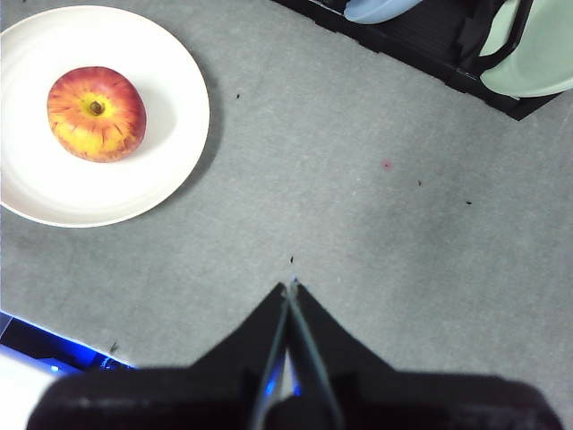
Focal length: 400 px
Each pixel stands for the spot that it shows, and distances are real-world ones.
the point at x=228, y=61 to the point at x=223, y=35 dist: 2.8cm
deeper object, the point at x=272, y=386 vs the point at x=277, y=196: the point at x=277, y=196
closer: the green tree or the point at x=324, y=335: not in the image
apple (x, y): x=96, y=113
